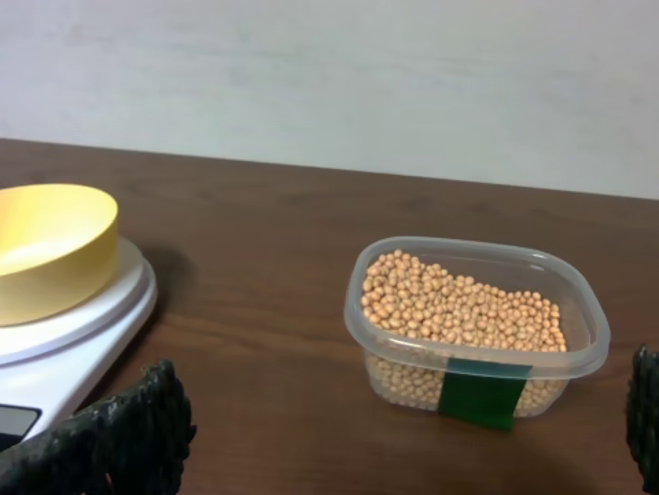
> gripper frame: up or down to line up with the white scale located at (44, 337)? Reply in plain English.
In the end effector's frame, pointing straight at the white scale located at (44, 337) requires the gripper to move down.
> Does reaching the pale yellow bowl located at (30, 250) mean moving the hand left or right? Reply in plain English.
To reach the pale yellow bowl located at (30, 250), the hand has to go left.
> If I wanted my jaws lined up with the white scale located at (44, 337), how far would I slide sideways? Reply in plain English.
In the left-right direction, the white scale located at (44, 337) is displaced from the claw by 8 inches to the left.
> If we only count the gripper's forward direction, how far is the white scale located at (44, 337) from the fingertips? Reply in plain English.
Along where the gripper points, the separation between its tips and the white scale located at (44, 337) is 6 inches.
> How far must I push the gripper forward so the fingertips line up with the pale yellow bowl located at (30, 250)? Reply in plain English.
The pale yellow bowl located at (30, 250) lies ahead of the gripper tips, along the gripper axis, by 9 inches.
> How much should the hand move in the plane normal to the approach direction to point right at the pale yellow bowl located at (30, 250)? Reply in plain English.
To line the gripper up with the pale yellow bowl located at (30, 250) in its own frame, it should move 11 inches to the left and 3 inches down.
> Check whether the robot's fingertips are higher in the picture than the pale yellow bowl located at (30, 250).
No.
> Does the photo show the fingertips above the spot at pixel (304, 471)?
Yes.
